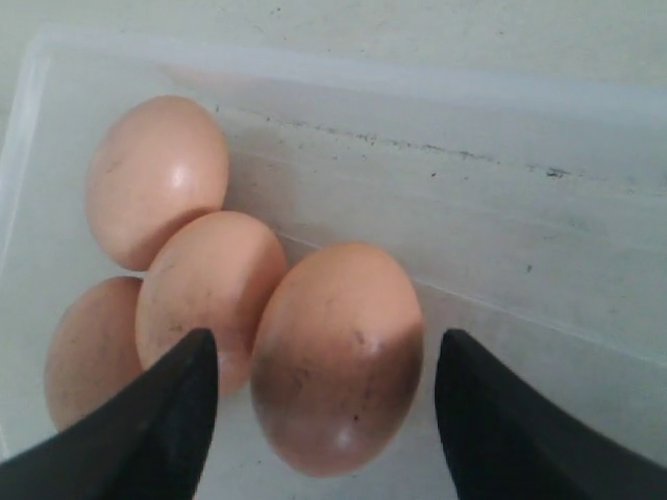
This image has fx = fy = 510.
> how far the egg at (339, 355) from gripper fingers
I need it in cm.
1 centimeter
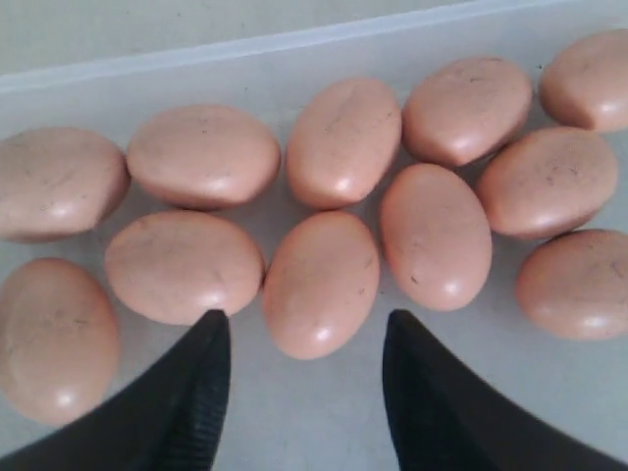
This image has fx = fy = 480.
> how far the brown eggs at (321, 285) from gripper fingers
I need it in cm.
5 centimeters
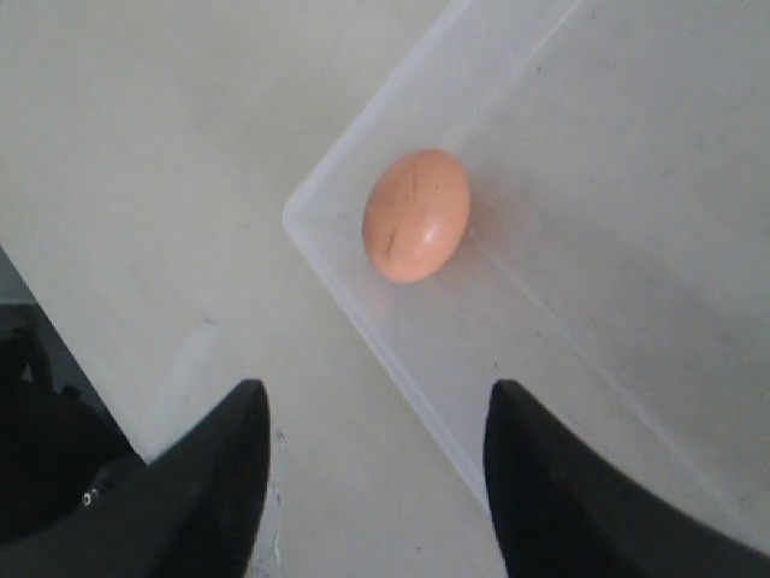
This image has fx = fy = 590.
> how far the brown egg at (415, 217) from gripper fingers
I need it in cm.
12 centimeters
